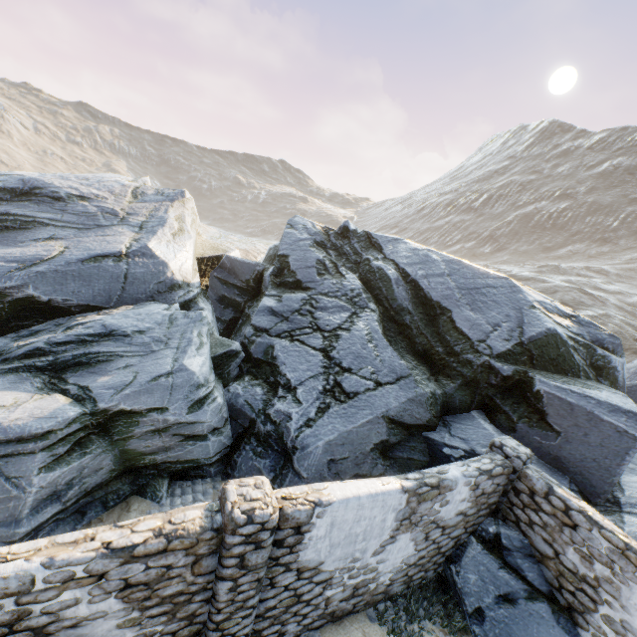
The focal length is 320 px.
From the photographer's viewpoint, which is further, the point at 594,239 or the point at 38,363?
the point at 594,239

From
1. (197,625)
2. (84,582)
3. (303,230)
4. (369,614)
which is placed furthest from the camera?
(303,230)

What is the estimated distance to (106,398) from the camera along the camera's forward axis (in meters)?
6.78

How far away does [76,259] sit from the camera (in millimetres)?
10273

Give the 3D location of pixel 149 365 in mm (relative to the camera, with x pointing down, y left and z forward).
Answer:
(1175, 4192, 7914)

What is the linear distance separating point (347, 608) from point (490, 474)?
3.78 metres

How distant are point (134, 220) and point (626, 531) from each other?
18027 millimetres

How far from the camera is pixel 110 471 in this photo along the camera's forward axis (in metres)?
7.16

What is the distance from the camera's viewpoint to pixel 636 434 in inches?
295

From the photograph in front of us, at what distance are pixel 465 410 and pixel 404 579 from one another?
471 cm

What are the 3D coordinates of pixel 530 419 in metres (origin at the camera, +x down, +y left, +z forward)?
(2.75, -5.79, 8.67)

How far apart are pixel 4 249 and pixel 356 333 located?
12.0m

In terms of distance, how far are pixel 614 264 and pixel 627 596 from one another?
6006 cm

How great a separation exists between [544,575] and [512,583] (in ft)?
2.16

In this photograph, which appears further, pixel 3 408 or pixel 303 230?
pixel 303 230

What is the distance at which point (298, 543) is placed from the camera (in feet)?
15.7

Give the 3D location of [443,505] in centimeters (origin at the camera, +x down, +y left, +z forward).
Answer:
(364, -244, 621)

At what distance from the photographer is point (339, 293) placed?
38.0 feet

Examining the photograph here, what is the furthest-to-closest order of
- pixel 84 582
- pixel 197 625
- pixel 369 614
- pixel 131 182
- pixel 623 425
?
pixel 131 182 > pixel 623 425 > pixel 369 614 > pixel 197 625 > pixel 84 582

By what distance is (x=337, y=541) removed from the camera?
17.1 feet

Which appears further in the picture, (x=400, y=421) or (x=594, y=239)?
(x=594, y=239)

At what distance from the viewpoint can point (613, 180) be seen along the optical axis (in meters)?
64.0

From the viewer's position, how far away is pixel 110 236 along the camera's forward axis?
12117 millimetres
